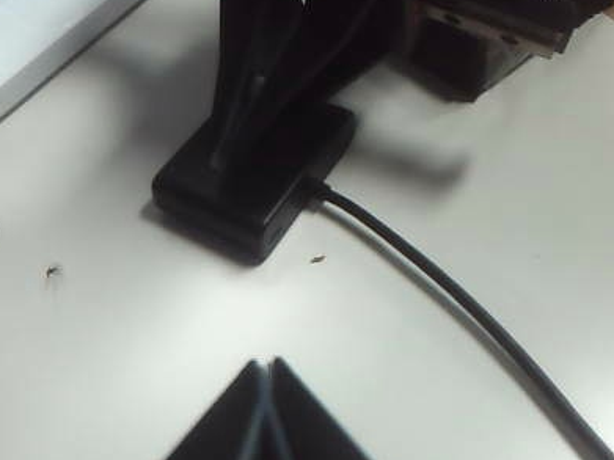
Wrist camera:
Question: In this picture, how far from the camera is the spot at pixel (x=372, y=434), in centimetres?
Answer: It's about 22.7 centimetres away.

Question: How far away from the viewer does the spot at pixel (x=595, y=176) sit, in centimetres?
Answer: Estimated at 28.2 centimetres.

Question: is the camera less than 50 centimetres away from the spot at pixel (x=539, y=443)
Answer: yes

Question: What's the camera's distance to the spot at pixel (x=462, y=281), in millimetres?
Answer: 256 millimetres.

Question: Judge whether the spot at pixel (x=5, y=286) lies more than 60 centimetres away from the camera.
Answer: no

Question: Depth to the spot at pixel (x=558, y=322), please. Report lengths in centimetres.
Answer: Close to 24.6 centimetres.

